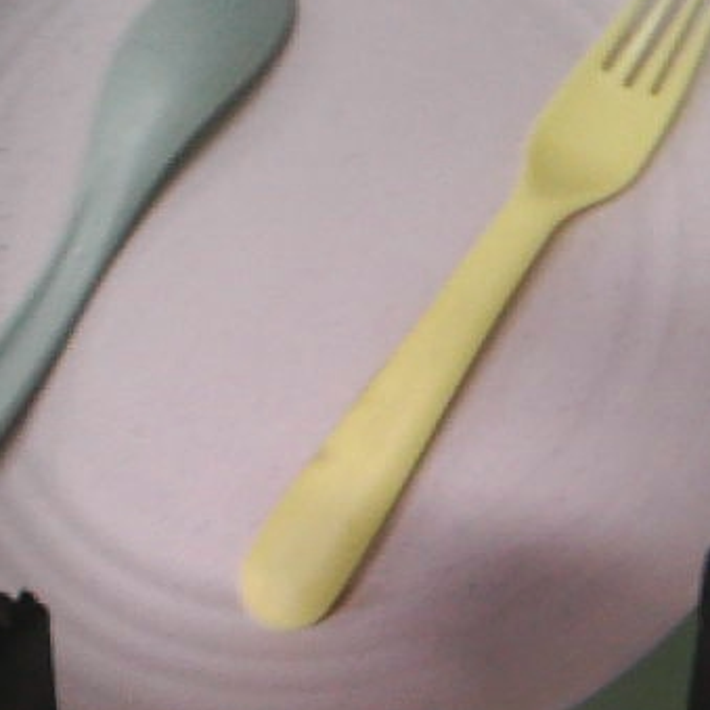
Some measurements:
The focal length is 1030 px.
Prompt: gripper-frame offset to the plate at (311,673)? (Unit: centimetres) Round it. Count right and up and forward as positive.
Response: [-1, -6, +8]

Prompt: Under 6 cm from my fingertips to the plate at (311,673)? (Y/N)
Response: N.

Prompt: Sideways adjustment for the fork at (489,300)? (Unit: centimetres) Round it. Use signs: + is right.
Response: +3

